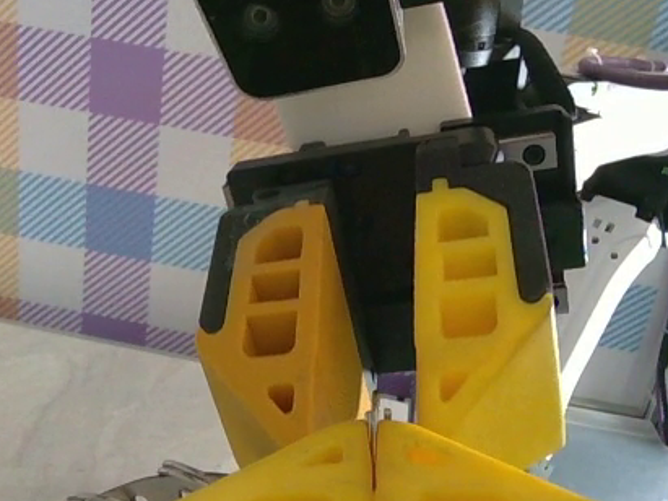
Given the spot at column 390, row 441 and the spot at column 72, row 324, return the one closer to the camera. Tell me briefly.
The spot at column 390, row 441 is closest.

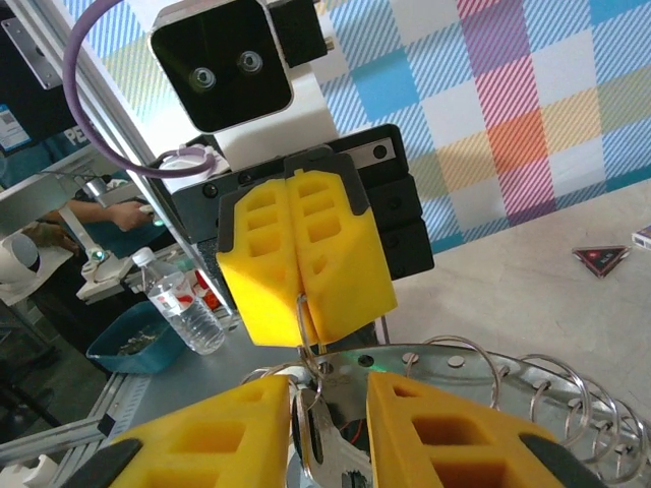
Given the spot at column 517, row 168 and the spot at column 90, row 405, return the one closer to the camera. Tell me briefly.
The spot at column 517, row 168 is closest.

